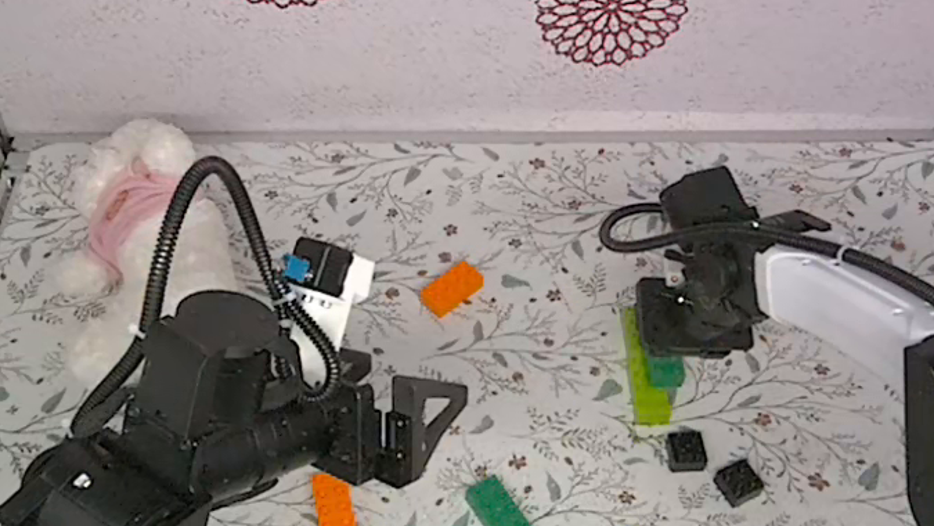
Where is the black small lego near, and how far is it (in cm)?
(739, 483), 93.5 cm
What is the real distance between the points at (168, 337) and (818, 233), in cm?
46.4
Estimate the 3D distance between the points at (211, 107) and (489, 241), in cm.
37.9
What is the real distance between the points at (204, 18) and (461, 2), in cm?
28.7
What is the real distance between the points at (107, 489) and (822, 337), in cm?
45.6
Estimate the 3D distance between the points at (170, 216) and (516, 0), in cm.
69.0
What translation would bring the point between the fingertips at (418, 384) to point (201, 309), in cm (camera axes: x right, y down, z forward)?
-11.7, -6.4, -16.4
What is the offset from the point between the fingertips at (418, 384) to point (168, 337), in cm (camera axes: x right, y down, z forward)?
-12.7, -5.2, -19.3
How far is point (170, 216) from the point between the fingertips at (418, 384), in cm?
25.5
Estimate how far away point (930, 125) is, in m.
1.27
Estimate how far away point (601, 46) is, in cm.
119.0
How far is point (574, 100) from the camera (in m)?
1.25
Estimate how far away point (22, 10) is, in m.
1.13
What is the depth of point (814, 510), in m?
0.94
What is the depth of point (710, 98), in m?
1.25
